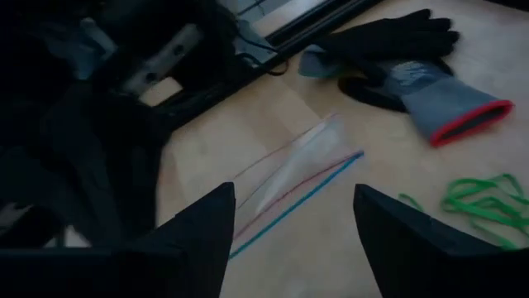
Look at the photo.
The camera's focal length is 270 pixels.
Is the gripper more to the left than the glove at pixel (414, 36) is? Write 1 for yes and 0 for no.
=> 1
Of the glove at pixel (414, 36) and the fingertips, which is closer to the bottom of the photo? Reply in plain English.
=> The fingertips are closer to the bottom edge than the glove at pixel (414, 36).
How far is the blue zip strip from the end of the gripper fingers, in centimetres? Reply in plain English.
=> The gap is 22.9 cm.
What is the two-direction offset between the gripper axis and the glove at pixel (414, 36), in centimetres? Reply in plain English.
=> Move the gripper 18.5 cm to the right and 7.2 cm up.
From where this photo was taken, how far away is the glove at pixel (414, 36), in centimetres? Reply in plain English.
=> Close to 35.5 cm.
